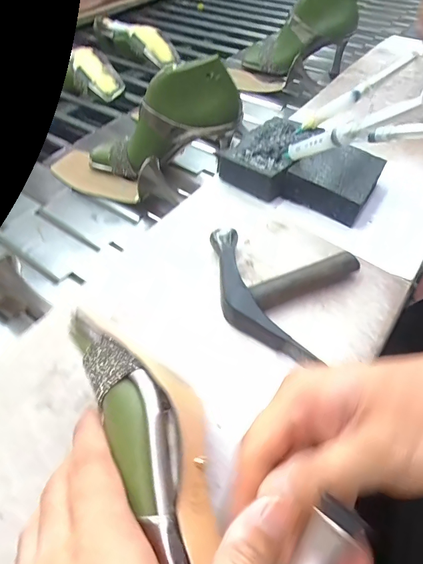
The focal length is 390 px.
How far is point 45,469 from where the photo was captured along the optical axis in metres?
0.259

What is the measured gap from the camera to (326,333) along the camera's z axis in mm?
328

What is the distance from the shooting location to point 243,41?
1.003 metres

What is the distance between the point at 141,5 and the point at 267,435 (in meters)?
1.412

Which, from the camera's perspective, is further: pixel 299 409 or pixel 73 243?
pixel 73 243

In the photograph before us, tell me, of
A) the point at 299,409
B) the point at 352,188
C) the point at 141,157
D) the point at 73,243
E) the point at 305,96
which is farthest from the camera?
the point at 305,96

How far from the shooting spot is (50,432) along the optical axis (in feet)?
0.905

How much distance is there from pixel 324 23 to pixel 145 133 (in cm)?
52.3

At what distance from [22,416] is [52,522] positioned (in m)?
0.131

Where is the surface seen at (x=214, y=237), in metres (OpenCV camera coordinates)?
(0.003, -0.043, 0.376)

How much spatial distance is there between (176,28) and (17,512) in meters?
1.201

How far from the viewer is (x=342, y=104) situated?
1.599 feet

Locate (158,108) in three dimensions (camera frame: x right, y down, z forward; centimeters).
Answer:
(-6.8, -22.4, 50.5)

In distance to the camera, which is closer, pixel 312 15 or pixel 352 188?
pixel 352 188

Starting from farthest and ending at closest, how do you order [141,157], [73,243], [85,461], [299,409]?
[141,157]
[73,243]
[299,409]
[85,461]

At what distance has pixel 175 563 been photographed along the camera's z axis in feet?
0.542

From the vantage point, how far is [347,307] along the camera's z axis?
0.351 meters

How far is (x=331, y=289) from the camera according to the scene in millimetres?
360

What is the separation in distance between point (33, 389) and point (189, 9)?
1265 mm

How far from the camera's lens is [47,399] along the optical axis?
0.292 meters

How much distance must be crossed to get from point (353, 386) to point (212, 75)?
16.03 inches

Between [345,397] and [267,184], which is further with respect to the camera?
[267,184]

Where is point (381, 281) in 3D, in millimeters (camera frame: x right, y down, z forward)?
(161, 0, 369)
